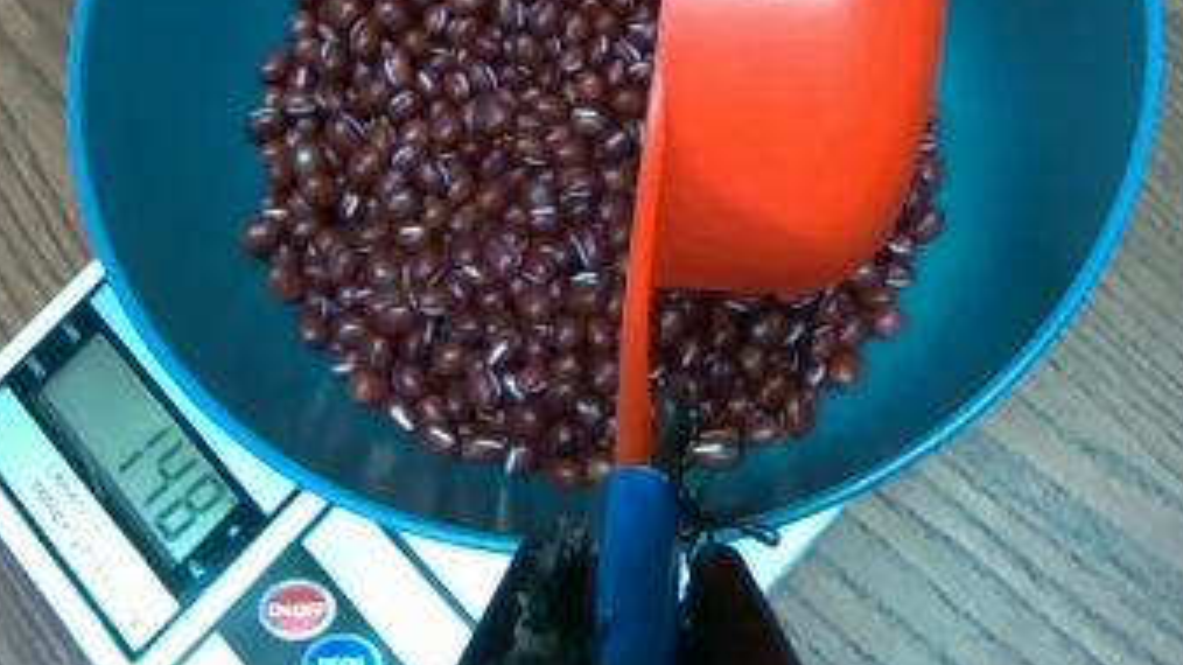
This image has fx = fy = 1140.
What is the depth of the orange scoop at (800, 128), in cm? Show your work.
Real size ~ 3.5 cm
Edge pixels: (653, 107), (919, 145)
Size in pixels = sqrt((919 - 653)**2 + (145 - 107)**2) = 269 px
Distance from the camera = focal length * real size / size in pixels = 1140 * 3.5 / 269 = 14.8 cm
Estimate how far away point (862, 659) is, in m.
0.233
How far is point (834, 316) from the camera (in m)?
0.209
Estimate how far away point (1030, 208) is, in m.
0.190
